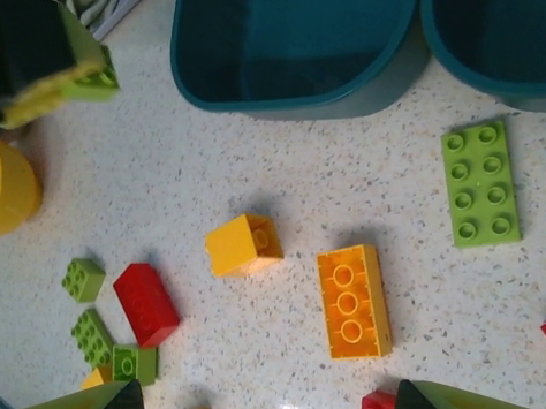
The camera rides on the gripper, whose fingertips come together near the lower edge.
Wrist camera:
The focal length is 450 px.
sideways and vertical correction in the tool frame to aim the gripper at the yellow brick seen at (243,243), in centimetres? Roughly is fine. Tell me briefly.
Shift 1 centimeter left and 6 centimeters down.

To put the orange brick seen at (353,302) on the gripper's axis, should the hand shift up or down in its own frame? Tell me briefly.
It's down.

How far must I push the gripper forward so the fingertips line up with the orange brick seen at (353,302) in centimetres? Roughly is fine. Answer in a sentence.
Counting only the direction the gripper points, the orange brick seen at (353,302) is ahead of the jaw tips by 15 centimeters.

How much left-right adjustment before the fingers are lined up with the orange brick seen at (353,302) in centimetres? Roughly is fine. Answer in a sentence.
The off-center distance of the orange brick seen at (353,302) from the gripper centerline is 5 centimeters right.

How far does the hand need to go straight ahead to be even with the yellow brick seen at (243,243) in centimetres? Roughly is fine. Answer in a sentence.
Moving straight along its axis, the tool tip reaches the level of the yellow brick seen at (243,243) after 19 centimeters.

